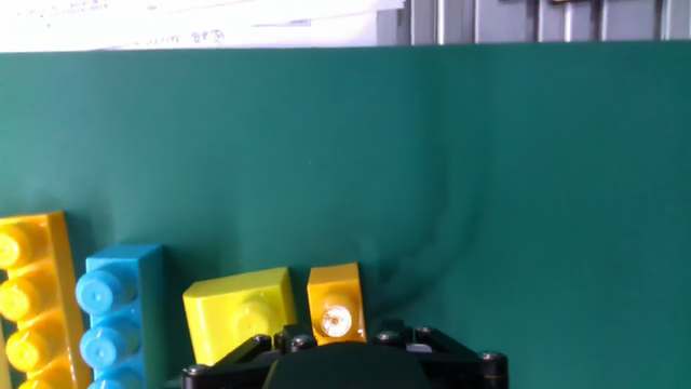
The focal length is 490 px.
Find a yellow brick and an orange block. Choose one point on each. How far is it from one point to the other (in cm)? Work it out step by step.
Yellow brick: pixel (239, 306), depth ≈ 27.7 cm
Orange block: pixel (335, 295), depth ≈ 28.0 cm
Offset in the image plane ≈ 5.5 cm
Depth offset = 28.0 - 27.7 = 0.3 cm
Distance = √(offset in the image plane² + depth offset²) = √(5.5² + 0.3²) = 5.5 cm
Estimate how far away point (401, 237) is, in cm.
32.5
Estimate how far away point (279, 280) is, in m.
0.300
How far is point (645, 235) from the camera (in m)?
0.325
